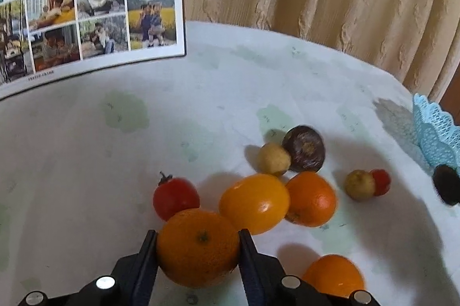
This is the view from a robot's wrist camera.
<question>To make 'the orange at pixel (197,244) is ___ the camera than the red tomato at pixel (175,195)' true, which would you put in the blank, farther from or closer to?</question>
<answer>closer to</answer>
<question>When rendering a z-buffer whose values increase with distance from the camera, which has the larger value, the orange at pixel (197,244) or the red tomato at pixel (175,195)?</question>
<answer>the red tomato</answer>
